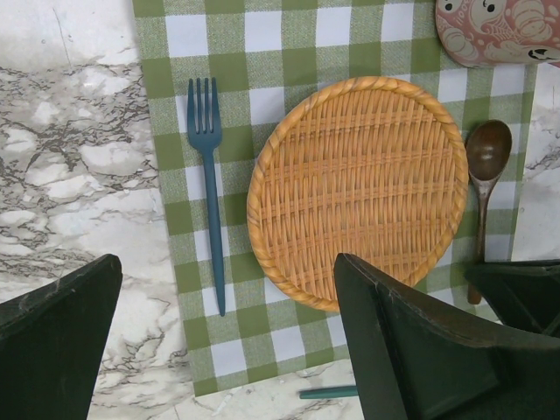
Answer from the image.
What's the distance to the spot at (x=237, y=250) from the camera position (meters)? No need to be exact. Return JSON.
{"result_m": 0.29}
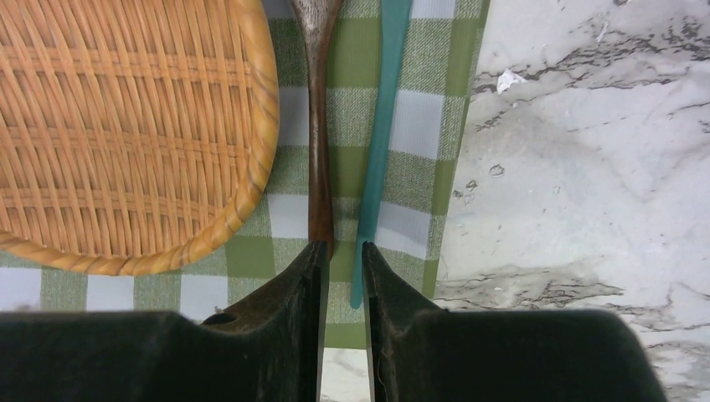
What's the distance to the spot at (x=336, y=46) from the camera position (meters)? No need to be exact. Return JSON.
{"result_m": 0.13}
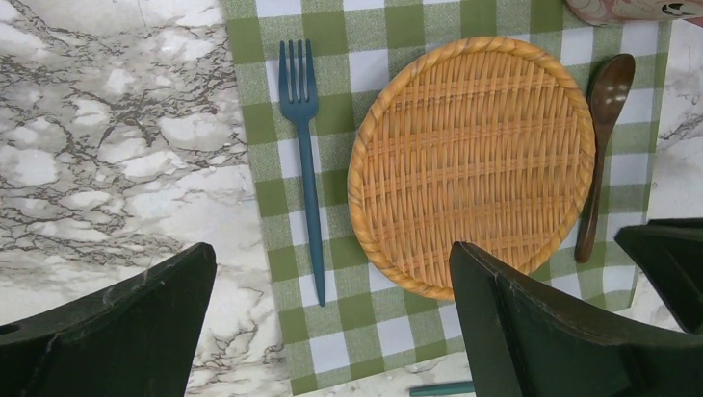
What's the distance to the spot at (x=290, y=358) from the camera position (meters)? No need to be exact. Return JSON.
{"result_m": 0.29}
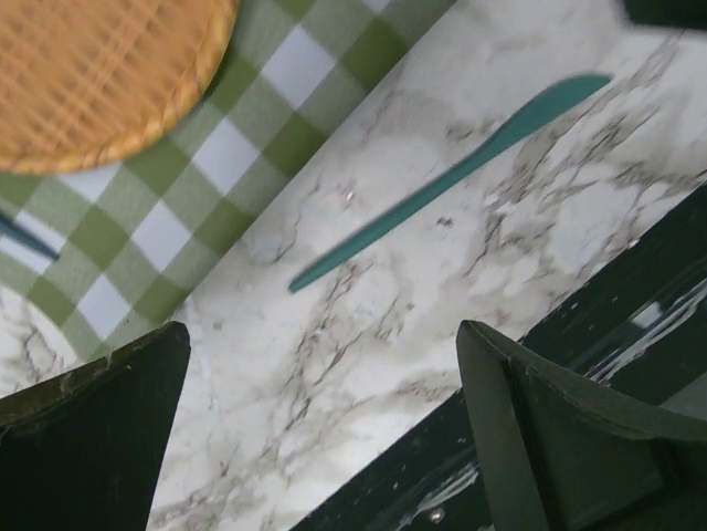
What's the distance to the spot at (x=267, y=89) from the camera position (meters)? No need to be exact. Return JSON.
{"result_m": 0.21}
